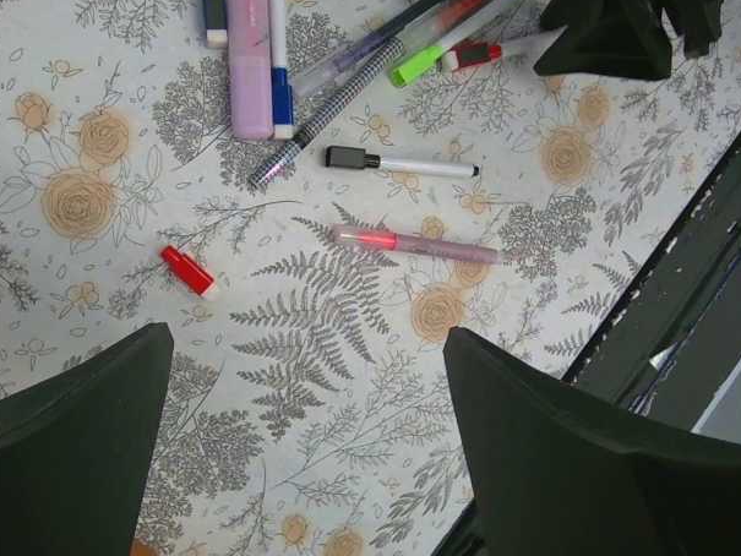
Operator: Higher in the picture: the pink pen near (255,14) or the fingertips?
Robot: The pink pen near (255,14)
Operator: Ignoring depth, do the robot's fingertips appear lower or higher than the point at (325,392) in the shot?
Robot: Higher
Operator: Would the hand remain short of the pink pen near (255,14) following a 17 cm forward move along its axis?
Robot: Yes
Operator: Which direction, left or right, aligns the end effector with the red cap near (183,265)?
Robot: Left
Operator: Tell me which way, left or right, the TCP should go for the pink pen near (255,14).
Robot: Left
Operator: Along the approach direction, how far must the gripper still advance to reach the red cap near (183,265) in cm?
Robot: 11.7 cm
